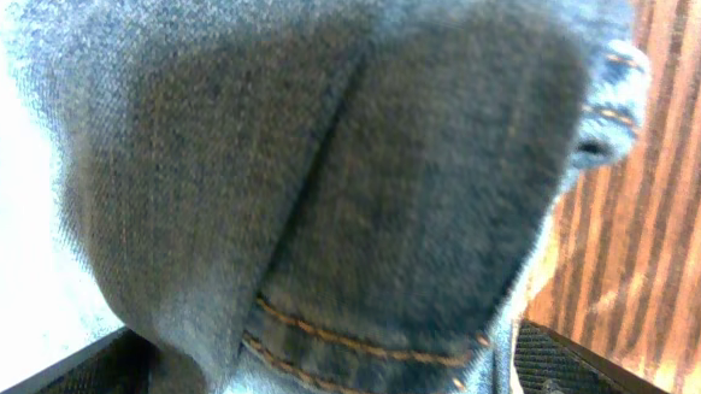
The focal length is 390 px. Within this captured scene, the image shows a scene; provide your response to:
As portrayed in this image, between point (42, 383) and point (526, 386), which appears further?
point (526, 386)

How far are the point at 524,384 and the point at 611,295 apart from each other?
1.14 inches

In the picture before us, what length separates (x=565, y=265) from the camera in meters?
0.089

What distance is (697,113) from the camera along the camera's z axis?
0.240 feet

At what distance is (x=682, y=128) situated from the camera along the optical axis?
7.5 centimetres

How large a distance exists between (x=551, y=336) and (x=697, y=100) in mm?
54

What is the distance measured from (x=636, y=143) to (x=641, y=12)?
24 millimetres

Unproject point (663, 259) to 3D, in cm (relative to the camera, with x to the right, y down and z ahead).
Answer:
(6.5, 1.3, 8.2)

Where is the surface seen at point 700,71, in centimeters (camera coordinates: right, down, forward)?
(6.4, -2.3, 7.2)

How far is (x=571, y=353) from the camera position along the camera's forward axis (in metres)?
0.076

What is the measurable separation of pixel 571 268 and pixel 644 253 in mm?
14

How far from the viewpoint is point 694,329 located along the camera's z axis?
0.274ft

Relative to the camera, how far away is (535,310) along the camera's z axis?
94mm

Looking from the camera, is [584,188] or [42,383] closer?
[42,383]

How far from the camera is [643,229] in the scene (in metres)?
0.081

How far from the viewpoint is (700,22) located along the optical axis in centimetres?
7.0

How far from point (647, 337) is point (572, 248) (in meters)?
0.026

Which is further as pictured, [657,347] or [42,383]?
[657,347]

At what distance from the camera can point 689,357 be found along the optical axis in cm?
8.5

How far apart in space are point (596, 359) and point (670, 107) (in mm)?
49

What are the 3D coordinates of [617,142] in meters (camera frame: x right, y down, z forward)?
(0.053, -0.011, 0.077)
